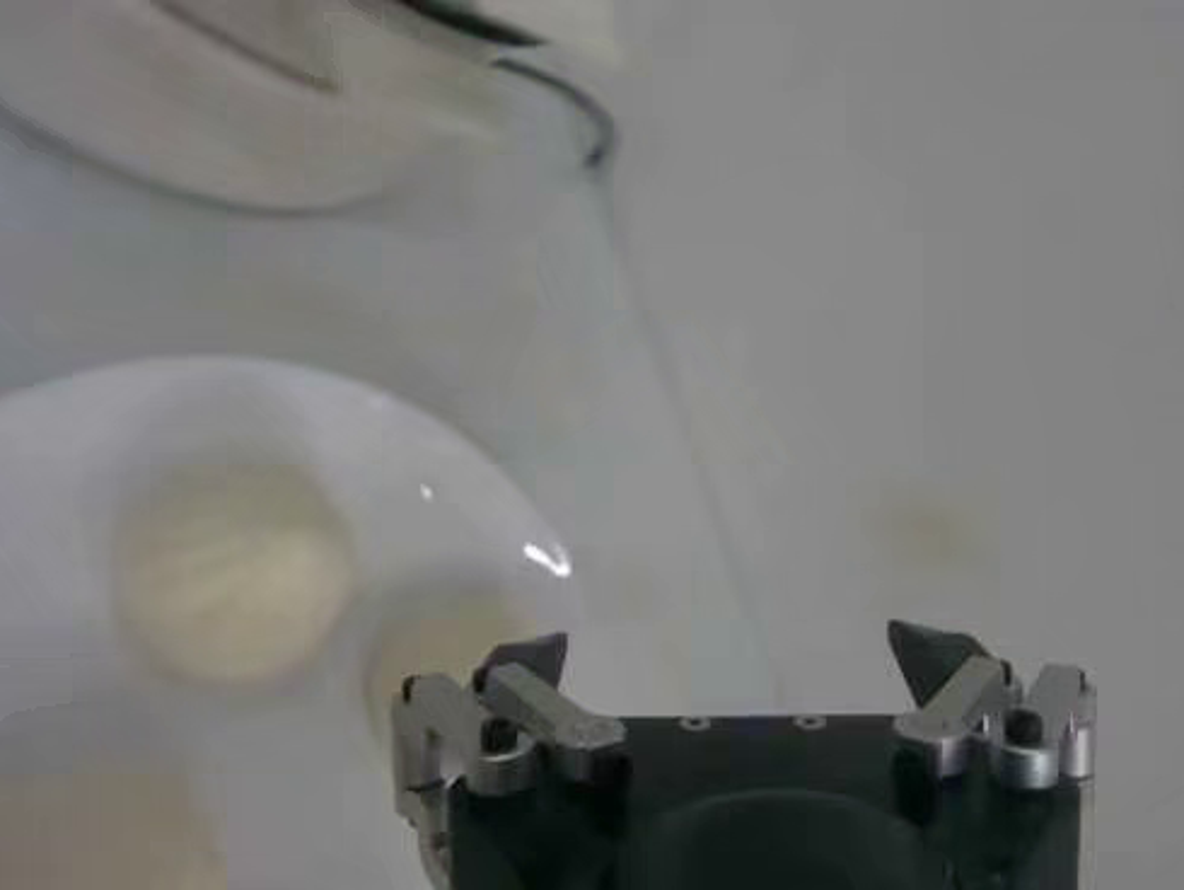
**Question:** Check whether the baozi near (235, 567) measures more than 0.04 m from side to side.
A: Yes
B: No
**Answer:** A

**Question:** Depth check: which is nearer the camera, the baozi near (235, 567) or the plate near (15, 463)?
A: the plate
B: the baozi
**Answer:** A

